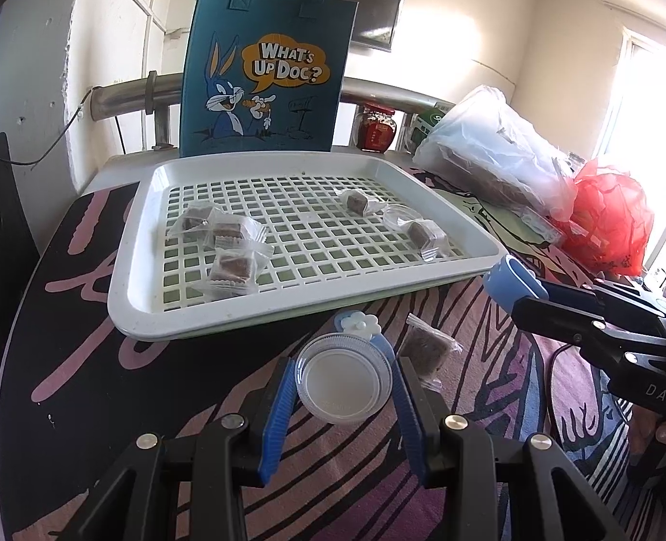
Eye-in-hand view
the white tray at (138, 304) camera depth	13.8 centimetres.
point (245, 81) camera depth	37.6 centimetres.
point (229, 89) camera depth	37.1 centimetres.
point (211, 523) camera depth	3.9 centimetres.
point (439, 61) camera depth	154.3 centimetres.
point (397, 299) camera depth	22.2 centimetres.
